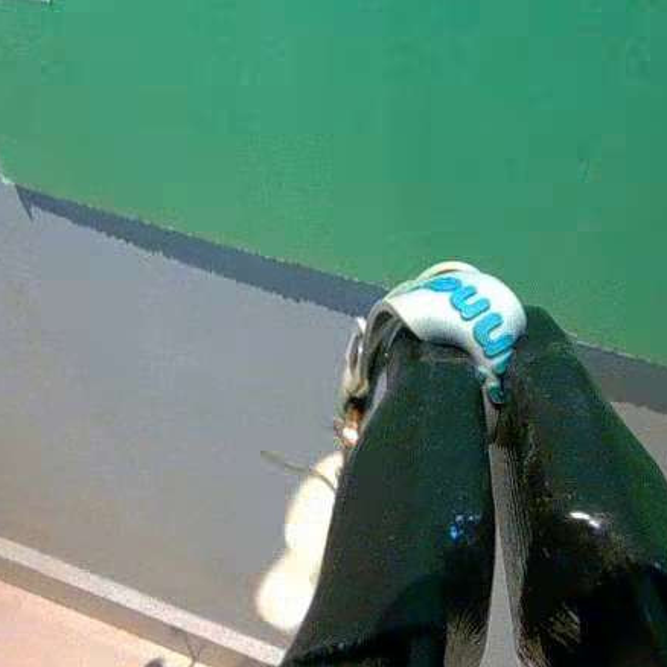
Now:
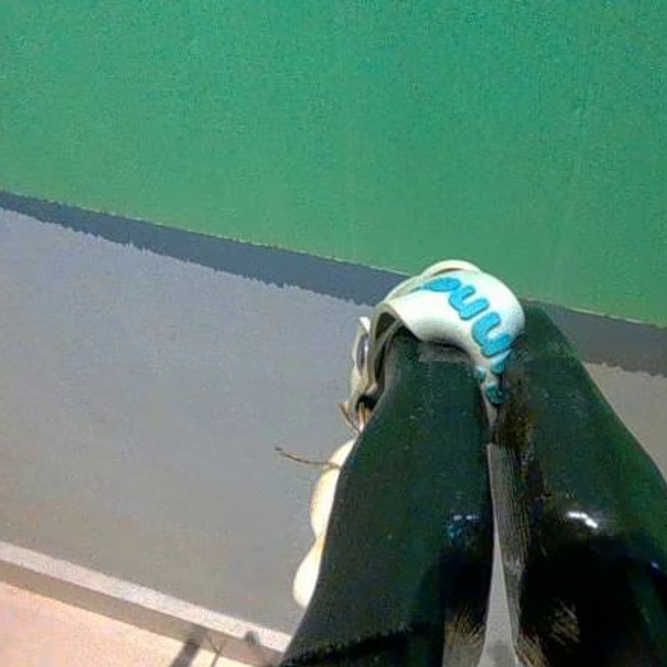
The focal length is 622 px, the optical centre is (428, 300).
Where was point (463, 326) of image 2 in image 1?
moved
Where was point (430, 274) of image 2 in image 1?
on the gripper
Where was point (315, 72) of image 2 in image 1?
[352, 111]
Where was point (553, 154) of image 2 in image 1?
[560, 200]
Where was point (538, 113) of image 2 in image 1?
[549, 163]
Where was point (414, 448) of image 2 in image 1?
on the gripper
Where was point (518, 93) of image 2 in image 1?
[533, 144]
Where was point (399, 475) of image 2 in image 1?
on the gripper
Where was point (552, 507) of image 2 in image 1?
on the gripper
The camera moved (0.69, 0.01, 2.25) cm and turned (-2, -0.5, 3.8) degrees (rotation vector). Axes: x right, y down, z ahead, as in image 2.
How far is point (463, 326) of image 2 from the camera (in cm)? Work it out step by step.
Same point in image 1: it moved, so can't triangulate
Estimated depth ~ 8.1 cm
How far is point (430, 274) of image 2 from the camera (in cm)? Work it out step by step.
Same point in image 1: it moves with the camera, so can't triangulate
Estimated depth ~ 9.1 cm
